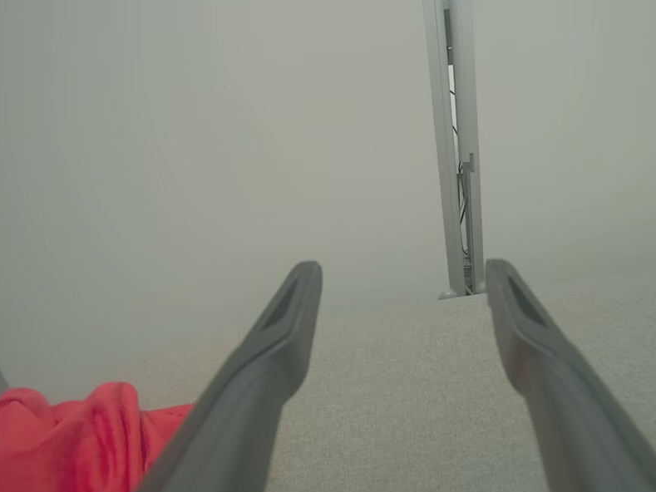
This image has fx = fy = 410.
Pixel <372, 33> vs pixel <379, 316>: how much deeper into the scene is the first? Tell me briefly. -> Approximately 16.1 cm.
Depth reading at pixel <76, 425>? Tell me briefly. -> It's roughly 24.3 cm from the lens.
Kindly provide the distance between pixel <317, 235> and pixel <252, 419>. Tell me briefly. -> Looks like 69.0 cm.
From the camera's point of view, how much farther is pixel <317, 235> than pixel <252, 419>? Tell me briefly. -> About 68.9 cm.
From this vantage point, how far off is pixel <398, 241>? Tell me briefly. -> I'd estimate 74.7 cm.
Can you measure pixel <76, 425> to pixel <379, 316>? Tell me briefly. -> About 30.9 cm.
